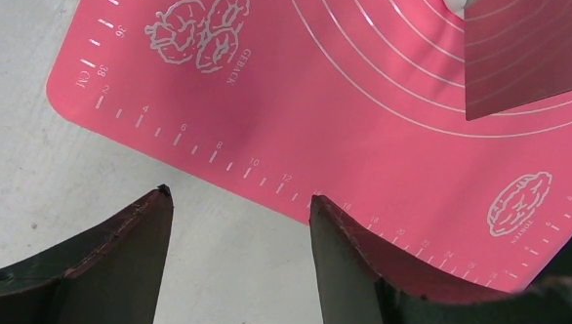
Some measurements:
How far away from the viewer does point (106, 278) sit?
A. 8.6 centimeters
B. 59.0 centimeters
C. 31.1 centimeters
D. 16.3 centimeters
A
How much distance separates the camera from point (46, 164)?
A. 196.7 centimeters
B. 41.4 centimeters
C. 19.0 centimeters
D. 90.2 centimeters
C
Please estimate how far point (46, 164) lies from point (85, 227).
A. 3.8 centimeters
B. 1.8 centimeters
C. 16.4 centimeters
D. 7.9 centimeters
A
